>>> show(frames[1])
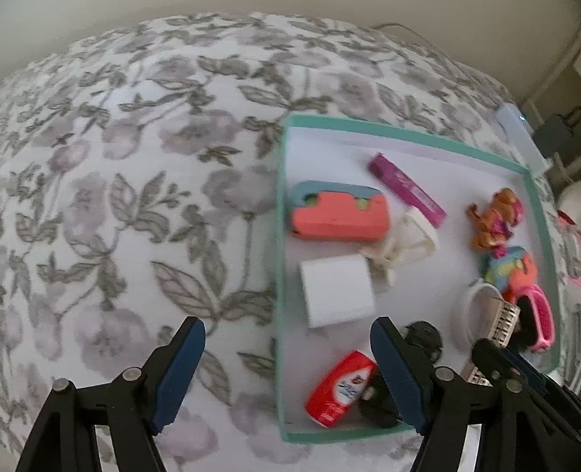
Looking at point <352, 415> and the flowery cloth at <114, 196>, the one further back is the flowery cloth at <114, 196>.
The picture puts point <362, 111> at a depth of 250 millimetres.
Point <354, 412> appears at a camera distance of 153 millimetres.
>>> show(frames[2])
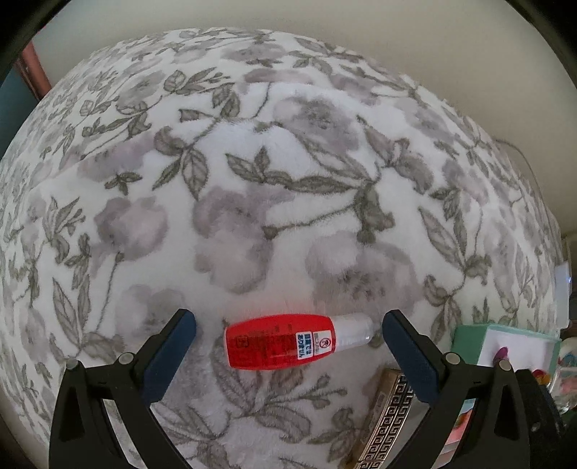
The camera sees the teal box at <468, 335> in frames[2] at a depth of 103 millimetres.
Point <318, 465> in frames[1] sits 140 millimetres from the camera.
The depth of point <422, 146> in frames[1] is 221 millimetres.
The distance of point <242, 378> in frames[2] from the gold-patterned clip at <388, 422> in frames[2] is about 90 millimetres.
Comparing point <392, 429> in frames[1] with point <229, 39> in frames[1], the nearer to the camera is point <392, 429> in frames[1].
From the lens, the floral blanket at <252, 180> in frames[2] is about 136 millimetres away.
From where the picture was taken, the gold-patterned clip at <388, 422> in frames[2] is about 90 millimetres away.
